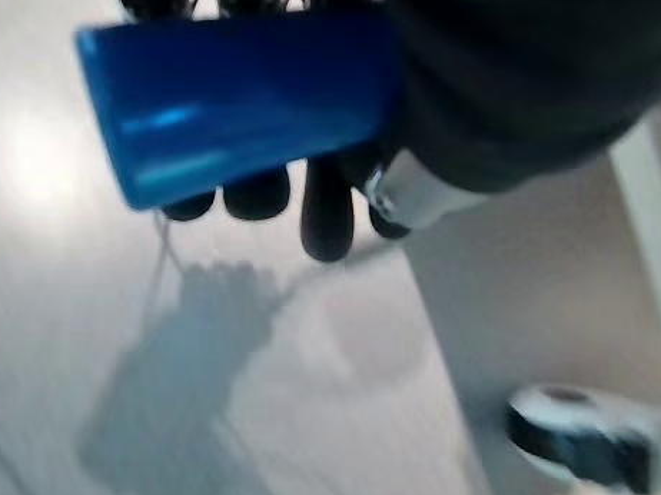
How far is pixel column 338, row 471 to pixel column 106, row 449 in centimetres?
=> 20.0 cm
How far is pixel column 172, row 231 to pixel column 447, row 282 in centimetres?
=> 28.9 cm
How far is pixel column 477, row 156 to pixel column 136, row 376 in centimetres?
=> 34.8 cm
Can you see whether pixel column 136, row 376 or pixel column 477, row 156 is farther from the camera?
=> pixel column 136, row 376
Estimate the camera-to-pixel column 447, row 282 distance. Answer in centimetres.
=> 49.1 cm
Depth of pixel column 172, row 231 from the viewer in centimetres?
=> 38.3 cm
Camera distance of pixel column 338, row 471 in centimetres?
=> 40.8 cm
